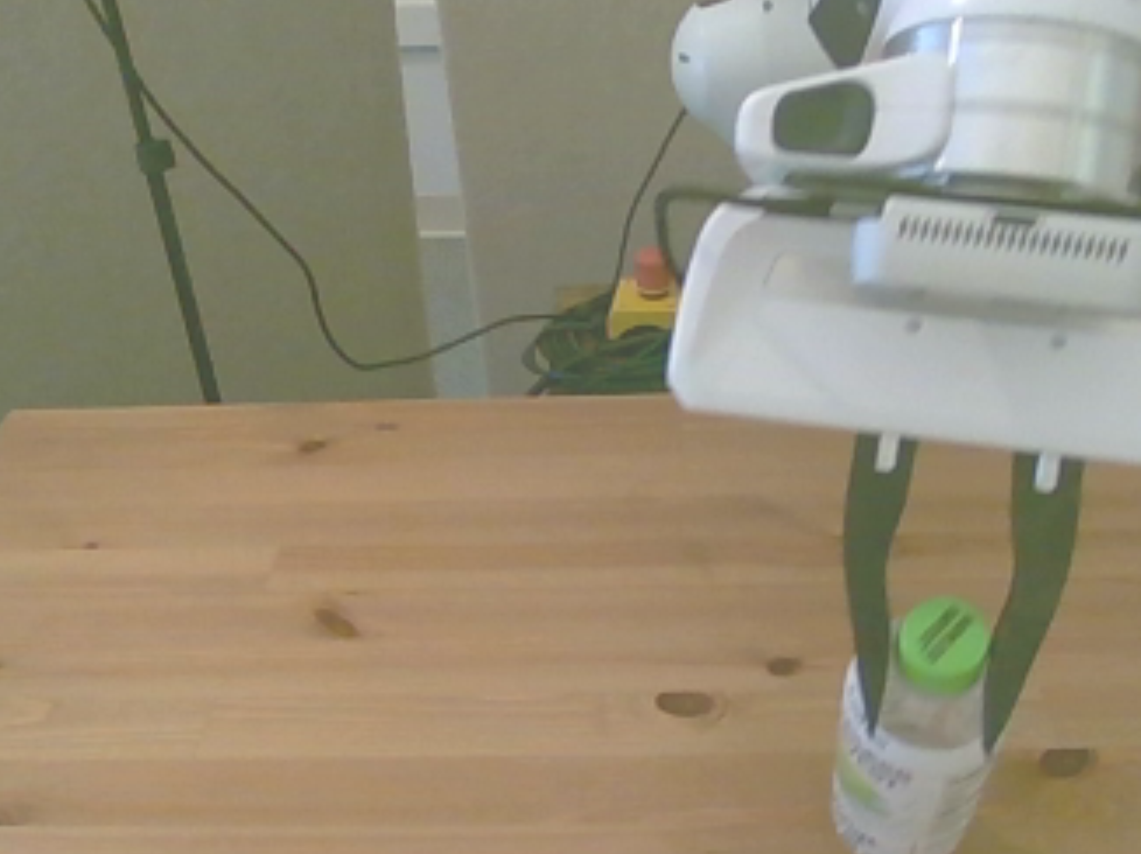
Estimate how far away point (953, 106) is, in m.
0.413
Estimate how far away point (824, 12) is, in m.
0.502
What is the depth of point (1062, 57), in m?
0.404
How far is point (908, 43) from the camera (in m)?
0.430
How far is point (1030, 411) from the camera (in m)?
0.435
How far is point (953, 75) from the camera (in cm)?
41.4
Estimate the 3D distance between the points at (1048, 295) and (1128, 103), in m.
0.061
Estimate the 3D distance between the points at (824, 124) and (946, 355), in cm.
8.3
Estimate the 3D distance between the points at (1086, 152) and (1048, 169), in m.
0.013
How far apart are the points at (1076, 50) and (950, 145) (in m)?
0.044
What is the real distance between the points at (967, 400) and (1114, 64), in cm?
10.8
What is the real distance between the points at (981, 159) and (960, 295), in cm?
4.7
